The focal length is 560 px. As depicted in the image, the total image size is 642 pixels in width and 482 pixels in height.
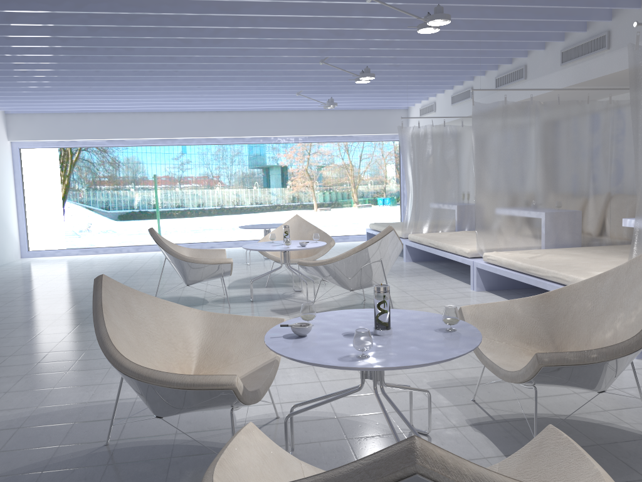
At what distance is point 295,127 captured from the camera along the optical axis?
33.1ft

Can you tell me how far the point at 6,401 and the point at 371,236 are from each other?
7.39 m

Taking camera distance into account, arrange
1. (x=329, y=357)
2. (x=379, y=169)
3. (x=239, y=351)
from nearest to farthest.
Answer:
(x=329, y=357), (x=239, y=351), (x=379, y=169)

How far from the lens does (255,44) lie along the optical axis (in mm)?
5423

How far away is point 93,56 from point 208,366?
14.8 feet

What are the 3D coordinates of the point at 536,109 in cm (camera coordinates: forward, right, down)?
(551, 213, -130)

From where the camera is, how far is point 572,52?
543 cm

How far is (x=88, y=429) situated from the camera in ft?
8.57

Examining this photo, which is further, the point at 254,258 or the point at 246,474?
the point at 254,258

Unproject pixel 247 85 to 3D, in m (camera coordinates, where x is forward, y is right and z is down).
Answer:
(7.48, -0.99, -2.09)

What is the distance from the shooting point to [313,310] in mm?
2259

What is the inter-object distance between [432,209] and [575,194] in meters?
2.29

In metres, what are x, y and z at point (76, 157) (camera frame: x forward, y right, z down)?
(11.20, -4.92, -1.67)

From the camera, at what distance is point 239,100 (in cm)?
884

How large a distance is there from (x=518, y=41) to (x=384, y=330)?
4463mm

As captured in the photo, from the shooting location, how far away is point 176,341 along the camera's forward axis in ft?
8.39

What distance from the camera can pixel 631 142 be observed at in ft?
18.8

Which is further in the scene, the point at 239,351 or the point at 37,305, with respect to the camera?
the point at 37,305

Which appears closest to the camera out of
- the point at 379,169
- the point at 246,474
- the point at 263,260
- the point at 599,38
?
the point at 246,474

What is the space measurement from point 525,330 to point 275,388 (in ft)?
4.42

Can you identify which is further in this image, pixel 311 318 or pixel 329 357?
pixel 311 318

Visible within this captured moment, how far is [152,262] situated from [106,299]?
6456mm

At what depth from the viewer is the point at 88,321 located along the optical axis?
478 cm
